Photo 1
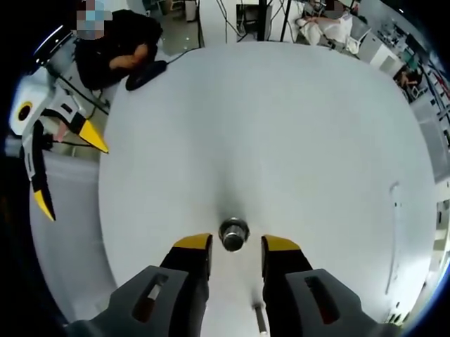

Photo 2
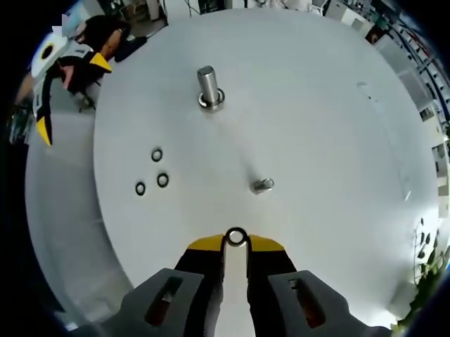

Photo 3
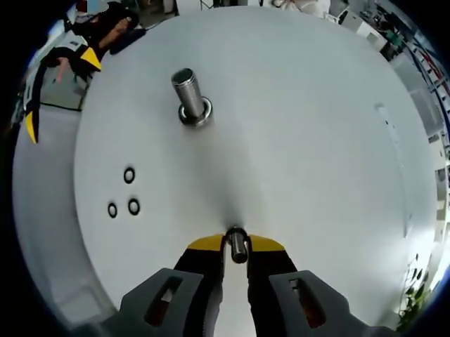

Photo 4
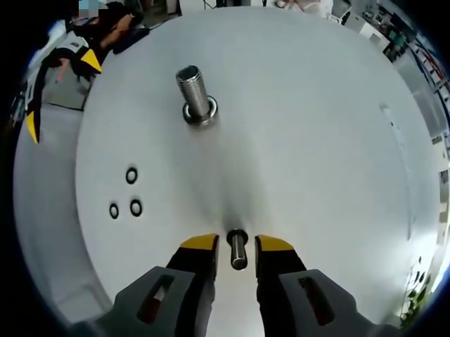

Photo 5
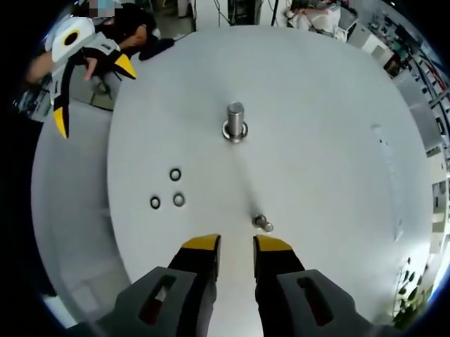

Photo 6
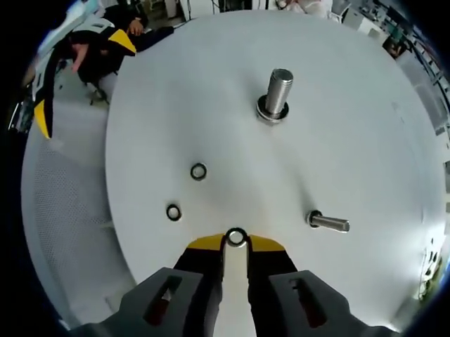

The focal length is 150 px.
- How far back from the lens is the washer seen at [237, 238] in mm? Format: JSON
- {"result_mm": 128}
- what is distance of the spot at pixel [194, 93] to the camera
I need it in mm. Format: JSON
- {"result_mm": 177}
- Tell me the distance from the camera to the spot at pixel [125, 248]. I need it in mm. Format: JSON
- {"result_mm": 143}
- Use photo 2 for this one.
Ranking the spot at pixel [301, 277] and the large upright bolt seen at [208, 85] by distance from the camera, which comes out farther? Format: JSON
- {"result": "large upright bolt seen at [208, 85]"}
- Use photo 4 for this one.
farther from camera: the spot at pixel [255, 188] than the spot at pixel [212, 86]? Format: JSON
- {"result": false}
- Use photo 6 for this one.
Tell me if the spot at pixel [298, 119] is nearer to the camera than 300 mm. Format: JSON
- {"result": true}
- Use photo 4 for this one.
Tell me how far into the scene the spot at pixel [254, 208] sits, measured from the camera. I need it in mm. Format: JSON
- {"result_mm": 134}
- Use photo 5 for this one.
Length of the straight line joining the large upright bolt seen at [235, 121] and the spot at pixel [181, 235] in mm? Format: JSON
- {"result_mm": 165}
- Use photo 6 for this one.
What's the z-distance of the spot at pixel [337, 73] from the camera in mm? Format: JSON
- {"result_mm": 173}
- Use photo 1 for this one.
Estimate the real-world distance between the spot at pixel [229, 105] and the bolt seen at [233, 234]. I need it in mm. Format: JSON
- {"result_mm": 192}
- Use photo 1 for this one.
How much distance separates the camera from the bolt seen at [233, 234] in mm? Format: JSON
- {"result_mm": 114}
